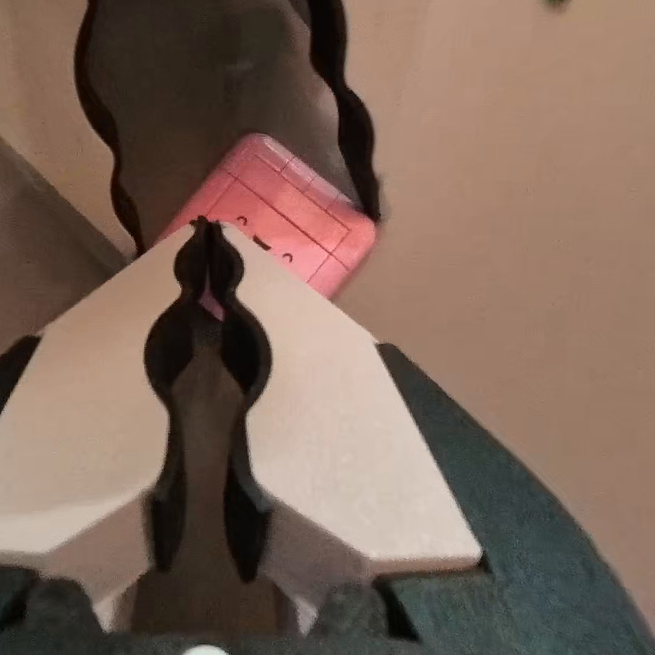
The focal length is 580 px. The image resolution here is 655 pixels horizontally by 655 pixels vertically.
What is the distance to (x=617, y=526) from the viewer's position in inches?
7.01

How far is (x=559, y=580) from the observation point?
7.1 centimetres

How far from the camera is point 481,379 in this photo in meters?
0.172

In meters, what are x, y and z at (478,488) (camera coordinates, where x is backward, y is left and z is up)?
(-0.079, -0.017, -0.019)

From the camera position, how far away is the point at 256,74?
0.523 ft

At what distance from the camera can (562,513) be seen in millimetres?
78

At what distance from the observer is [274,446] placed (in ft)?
0.256

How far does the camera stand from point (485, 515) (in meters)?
0.075

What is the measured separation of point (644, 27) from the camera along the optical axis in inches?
6.76

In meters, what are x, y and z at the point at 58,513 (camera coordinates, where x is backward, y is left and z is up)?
(-0.065, 0.032, -0.022)

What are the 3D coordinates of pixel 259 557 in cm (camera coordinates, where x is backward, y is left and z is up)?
(-7.7, 1.0, -2.9)

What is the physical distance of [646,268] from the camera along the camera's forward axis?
6.91 inches
